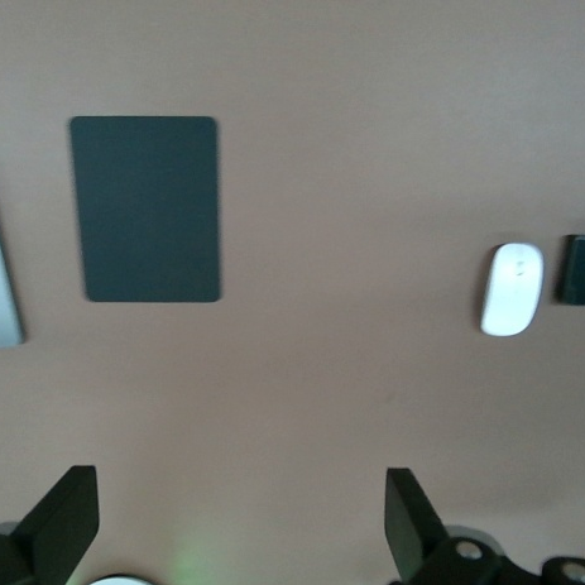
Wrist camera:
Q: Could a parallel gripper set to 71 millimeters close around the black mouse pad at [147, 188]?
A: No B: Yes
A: A: No
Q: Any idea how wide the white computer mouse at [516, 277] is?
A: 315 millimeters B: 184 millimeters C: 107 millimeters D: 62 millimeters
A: D: 62 millimeters
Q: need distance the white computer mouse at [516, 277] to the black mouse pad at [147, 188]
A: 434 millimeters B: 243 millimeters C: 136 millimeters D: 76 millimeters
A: A: 434 millimeters
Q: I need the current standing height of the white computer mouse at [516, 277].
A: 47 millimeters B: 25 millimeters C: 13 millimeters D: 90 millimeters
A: B: 25 millimeters
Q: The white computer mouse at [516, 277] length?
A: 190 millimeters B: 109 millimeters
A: B: 109 millimeters
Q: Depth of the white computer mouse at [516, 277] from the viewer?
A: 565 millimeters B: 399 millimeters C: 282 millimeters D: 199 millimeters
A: A: 565 millimeters
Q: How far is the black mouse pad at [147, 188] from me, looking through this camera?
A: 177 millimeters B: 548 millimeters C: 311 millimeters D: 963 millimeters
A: B: 548 millimeters
